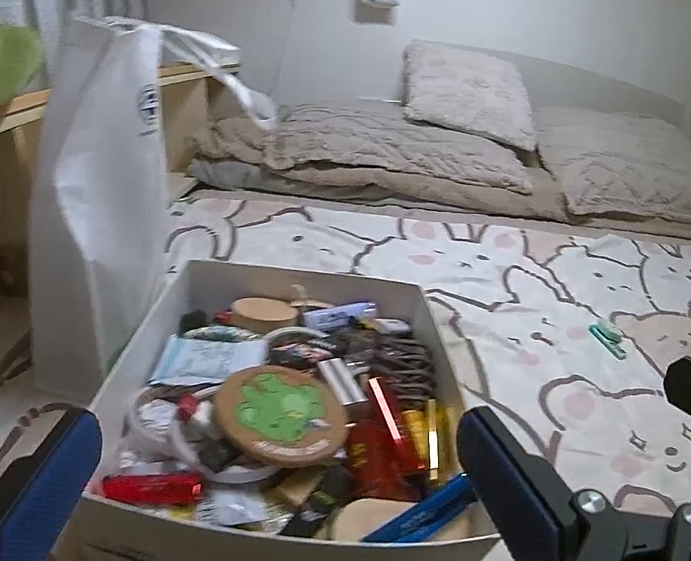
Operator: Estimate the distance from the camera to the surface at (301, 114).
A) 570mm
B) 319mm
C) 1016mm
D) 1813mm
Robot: C
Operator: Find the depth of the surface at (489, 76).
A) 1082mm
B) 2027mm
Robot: A
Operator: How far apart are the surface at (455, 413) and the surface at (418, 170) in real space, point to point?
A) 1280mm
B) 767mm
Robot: B
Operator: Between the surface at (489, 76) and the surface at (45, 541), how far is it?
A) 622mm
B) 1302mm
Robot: B
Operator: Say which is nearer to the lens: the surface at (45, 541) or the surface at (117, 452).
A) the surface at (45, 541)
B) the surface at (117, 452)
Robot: A
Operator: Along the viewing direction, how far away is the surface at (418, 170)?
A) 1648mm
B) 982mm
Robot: B
